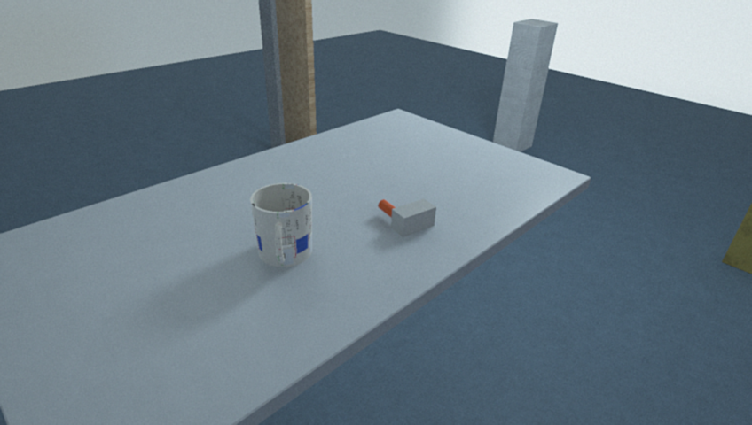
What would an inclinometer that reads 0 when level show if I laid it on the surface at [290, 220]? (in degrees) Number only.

89

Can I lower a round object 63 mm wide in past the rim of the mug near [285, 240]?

Yes

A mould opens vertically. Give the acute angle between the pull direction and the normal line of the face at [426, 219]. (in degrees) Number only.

90

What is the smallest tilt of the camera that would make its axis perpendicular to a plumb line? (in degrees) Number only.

31

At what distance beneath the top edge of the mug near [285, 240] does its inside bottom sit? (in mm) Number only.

105

